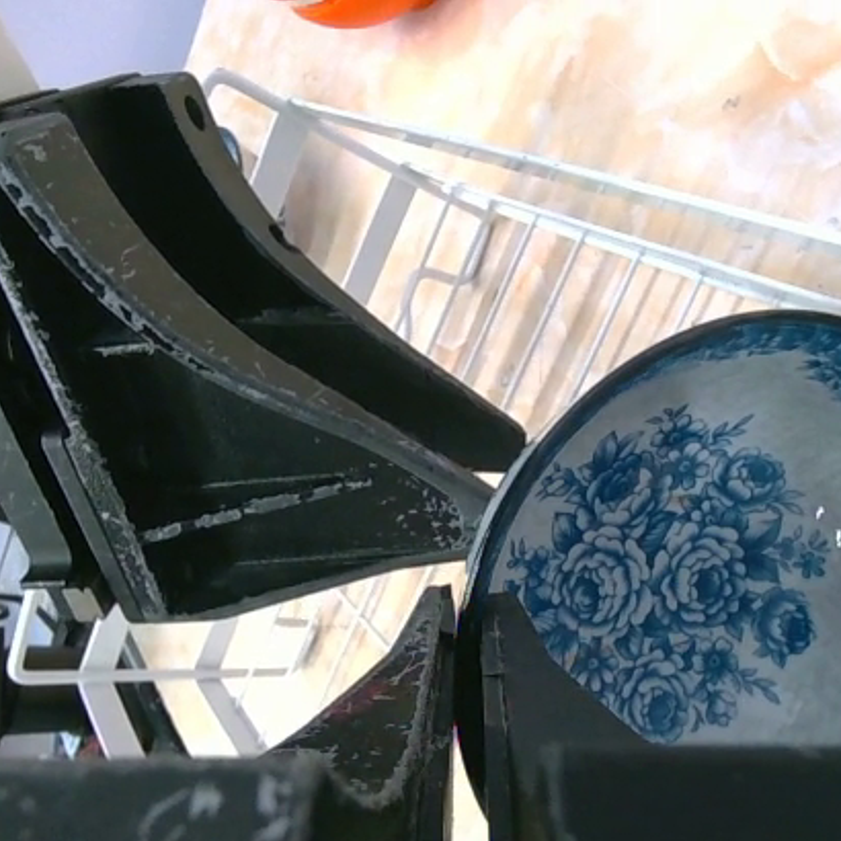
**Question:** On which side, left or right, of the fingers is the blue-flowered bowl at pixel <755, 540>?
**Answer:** right

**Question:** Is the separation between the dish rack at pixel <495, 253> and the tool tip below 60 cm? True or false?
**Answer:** True

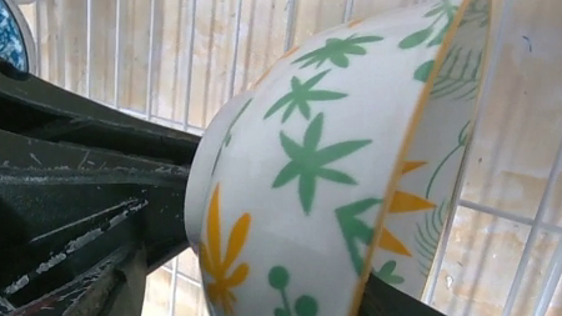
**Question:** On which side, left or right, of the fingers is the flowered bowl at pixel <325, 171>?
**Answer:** right

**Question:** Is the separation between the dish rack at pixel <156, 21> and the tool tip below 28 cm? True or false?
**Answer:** True

